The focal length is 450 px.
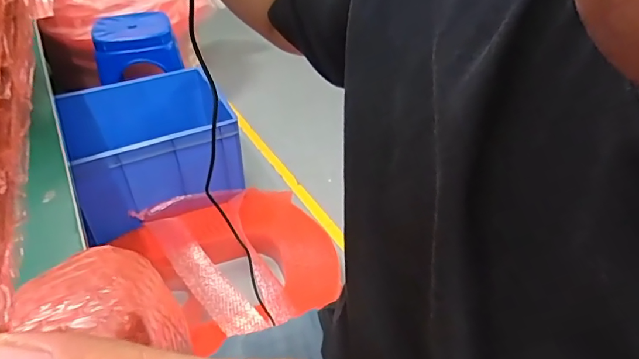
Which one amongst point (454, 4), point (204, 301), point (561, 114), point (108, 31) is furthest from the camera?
point (108, 31)

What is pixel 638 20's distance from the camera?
8.0 centimetres

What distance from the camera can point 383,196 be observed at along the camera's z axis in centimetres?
27.5

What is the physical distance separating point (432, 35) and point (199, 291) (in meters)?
1.055

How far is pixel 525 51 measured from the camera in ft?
0.617

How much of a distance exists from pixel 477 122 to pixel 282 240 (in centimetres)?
115.4

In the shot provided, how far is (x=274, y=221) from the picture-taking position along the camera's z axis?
1378 millimetres

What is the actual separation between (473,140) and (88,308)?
16.5 centimetres

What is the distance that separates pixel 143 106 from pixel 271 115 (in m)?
0.672

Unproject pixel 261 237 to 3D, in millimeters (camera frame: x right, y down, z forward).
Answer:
(-169, 167, 1320)

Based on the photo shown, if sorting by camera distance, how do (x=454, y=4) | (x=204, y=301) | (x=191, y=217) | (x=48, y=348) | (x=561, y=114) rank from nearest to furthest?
(x=48, y=348) < (x=561, y=114) < (x=454, y=4) < (x=204, y=301) < (x=191, y=217)

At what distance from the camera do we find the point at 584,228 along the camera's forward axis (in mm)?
169

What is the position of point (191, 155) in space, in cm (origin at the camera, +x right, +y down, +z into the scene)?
(-36.6, -6.8, 130.0)

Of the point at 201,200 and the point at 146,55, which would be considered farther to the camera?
the point at 146,55

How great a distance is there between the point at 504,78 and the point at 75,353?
0.181m

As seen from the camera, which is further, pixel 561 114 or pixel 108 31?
pixel 108 31

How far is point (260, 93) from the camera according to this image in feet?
7.134

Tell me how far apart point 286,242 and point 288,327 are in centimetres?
81.8

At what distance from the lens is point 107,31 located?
1574 mm

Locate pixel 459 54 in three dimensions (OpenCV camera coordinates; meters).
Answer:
(0.064, -0.057, 0.207)

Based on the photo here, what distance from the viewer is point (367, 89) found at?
28.2 cm

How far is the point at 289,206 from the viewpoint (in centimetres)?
143.5

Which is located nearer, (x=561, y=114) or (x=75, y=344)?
(x=75, y=344)
